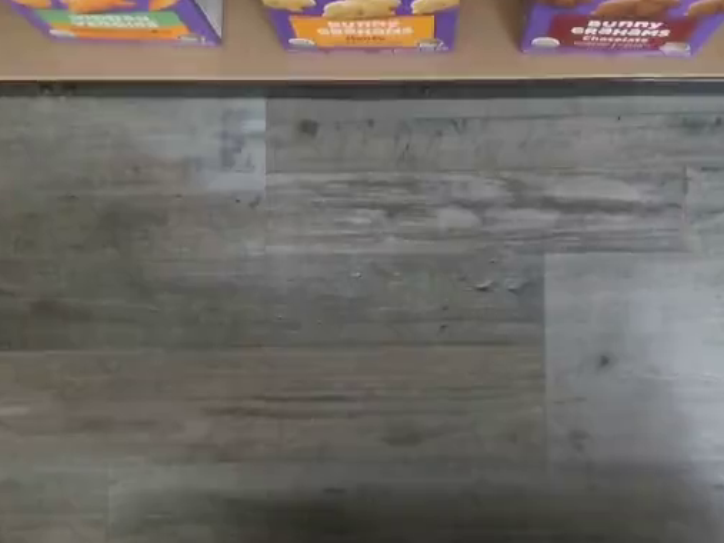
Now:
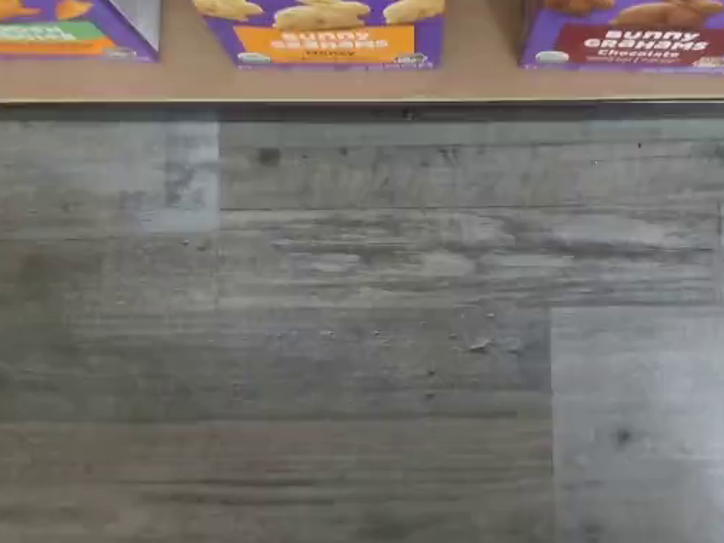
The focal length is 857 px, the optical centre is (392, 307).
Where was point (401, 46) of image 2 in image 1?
[423, 33]
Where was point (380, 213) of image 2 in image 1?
[401, 175]
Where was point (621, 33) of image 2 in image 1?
[600, 22]
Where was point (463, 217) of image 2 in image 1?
[471, 179]
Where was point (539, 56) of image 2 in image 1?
[534, 42]
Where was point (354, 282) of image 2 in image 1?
[380, 232]
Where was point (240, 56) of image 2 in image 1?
[291, 41]
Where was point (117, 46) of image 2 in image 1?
[191, 33]
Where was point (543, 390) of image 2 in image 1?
[537, 322]
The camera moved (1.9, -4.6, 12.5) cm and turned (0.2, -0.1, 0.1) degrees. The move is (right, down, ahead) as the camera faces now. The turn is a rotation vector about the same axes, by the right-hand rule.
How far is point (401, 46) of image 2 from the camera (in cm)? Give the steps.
Match in image 1: (423, 33)
Lens distortion: small
Without the rotation = (423, 33) rotated by (-0.2, 0.1, -0.1) degrees = (424, 36)
Disparity in x = 424 - 401 = 23 px
Pixels from centre = 424 - 392 = 32 px
Depth = (focal length × move right - pixels from centre × move ahead) / disparity = (857 × 1.9 - 32 × 12.5) / 23 = (1628.3 - 400) / 23 = 1228.3 / 23 = 53.4 cm
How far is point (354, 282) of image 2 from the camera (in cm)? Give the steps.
Match in image 1: (380, 232)
Lens distortion: small
Without the rotation = (380, 232) rotated by (-0.2, 0.1, -0.1) degrees = (381, 235)
Disparity in y = 235 - 282 = -47 px
Pixels from centre = 235 - 307 = -72 px
Depth = (focal length × move down - pixels from centre × move ahead) / disparity = (857 × (-4.6) - (-72) × 12.5) / (-47) = (-3942.2 - (-900)) / (-47) = -3042.2 / (-47) = 64.7 cm
